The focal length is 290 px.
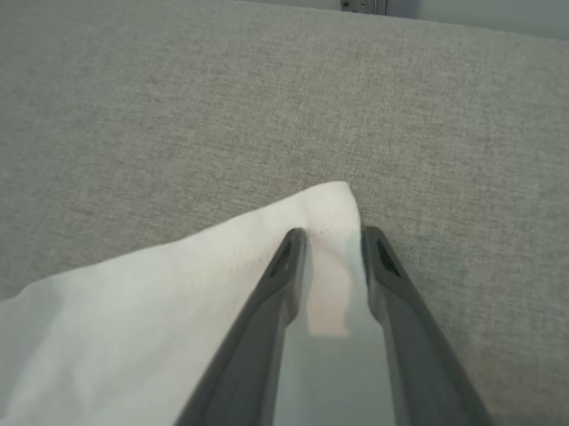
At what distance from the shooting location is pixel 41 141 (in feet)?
0.445

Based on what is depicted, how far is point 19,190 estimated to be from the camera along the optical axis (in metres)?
0.130

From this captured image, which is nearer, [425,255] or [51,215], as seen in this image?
[425,255]

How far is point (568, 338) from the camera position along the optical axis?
0.080m

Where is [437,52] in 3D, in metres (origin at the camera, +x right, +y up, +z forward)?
(0.070, 0.074, 0.125)

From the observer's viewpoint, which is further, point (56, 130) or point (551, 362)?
point (56, 130)

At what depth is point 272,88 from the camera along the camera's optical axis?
0.128 m

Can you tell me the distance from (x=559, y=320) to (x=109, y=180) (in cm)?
17.0

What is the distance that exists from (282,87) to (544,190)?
0.112 metres

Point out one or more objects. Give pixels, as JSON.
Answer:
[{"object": "small plate", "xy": [365, 6]}, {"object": "pale grey-blue wall", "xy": [535, 23]}]

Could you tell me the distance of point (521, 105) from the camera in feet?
0.355

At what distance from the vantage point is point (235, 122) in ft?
0.407

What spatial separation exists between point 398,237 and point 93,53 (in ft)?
0.553

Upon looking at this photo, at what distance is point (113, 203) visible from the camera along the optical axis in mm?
121

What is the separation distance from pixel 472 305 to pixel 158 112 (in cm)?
14.3

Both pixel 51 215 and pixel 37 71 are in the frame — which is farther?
pixel 37 71

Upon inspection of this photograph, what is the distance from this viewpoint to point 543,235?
90 mm

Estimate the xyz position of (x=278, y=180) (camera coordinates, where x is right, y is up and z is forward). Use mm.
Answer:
(-2, 12, 112)
